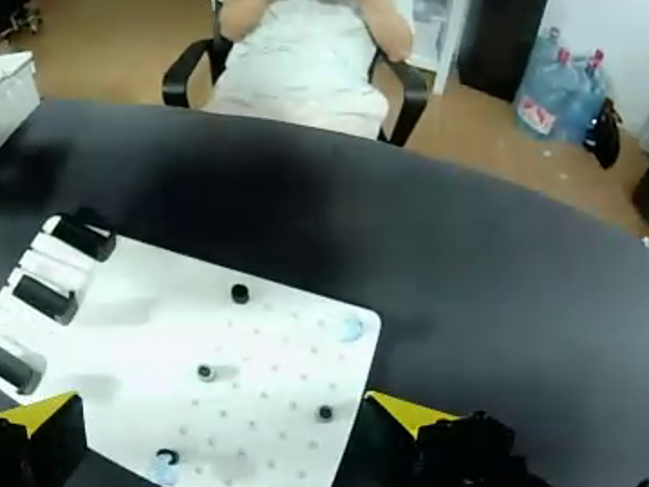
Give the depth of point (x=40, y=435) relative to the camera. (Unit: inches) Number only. 2.4
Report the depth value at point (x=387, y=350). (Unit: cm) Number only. 25.9
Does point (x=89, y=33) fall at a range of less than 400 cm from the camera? yes
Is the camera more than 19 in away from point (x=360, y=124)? yes
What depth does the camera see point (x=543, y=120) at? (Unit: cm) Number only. 157.5
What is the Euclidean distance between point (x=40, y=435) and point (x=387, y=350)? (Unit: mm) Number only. 228
